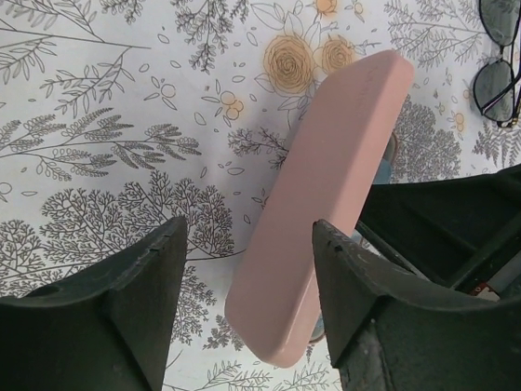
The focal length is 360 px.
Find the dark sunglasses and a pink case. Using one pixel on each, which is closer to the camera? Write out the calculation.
Dark sunglasses: pixel (502, 47), depth ≈ 34.2 cm
Pink case: pixel (326, 205), depth ≈ 16.7 cm
Compare the depths: 16.7 < 34.2
Answer: pink case
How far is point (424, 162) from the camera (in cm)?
30.4
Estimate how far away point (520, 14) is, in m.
0.341
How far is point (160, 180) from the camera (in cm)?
20.9
